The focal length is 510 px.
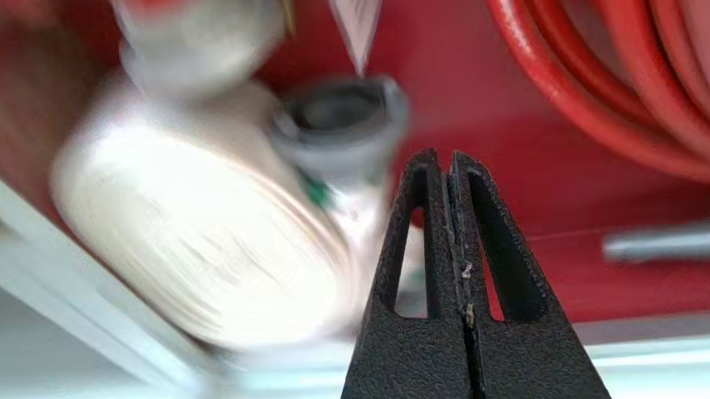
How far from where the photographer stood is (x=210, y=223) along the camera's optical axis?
0.413 meters

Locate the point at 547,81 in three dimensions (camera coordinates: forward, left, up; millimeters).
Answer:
(291, -114, 70)

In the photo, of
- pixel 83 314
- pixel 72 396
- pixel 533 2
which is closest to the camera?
pixel 533 2

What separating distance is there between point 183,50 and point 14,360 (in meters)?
0.437

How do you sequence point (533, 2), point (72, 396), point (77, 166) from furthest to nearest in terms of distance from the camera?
point (72, 396), point (77, 166), point (533, 2)

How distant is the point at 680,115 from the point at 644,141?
0.173 ft

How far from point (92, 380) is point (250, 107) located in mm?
380

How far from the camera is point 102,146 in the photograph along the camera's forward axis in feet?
1.156

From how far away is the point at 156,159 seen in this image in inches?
14.22

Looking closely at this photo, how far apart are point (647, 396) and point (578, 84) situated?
250 mm

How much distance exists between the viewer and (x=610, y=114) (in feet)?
0.980

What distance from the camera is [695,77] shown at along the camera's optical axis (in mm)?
225

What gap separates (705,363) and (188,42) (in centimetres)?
42.7

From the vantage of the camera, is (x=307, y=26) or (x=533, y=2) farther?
(x=307, y=26)

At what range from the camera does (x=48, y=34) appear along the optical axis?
0.425 m

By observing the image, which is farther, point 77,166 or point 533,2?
point 77,166

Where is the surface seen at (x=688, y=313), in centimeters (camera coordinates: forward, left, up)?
(41.7, -28.7, -9.8)

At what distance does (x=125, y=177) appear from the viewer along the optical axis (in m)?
0.374

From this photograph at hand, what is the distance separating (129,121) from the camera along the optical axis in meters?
0.354

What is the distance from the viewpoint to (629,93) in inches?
11.82

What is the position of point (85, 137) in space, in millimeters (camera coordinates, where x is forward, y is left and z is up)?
(357, 178, 42)

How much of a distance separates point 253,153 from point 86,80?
0.187 meters

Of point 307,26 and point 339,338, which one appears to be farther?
point 339,338
